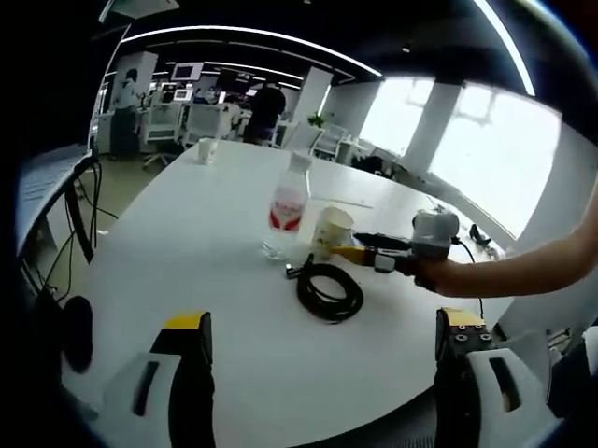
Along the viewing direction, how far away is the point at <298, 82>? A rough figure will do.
Estimated at 4.87 m.

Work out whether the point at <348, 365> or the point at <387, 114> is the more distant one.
I'd go with the point at <387, 114>.

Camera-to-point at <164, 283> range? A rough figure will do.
Approximately 0.21 m.

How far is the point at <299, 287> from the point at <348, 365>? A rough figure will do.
roughly 0.14 m

